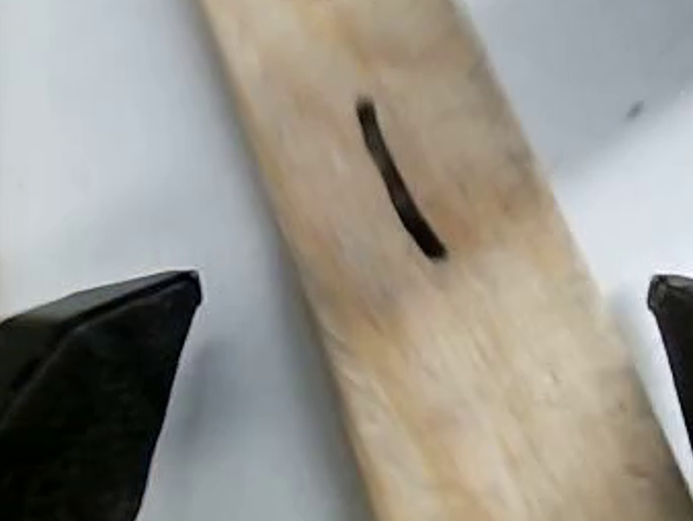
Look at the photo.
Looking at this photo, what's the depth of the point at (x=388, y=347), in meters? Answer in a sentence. I'd estimate 0.085m.
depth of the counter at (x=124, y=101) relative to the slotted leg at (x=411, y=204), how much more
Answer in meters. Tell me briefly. Estimated 0.031m.
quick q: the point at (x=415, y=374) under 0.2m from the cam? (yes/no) Yes
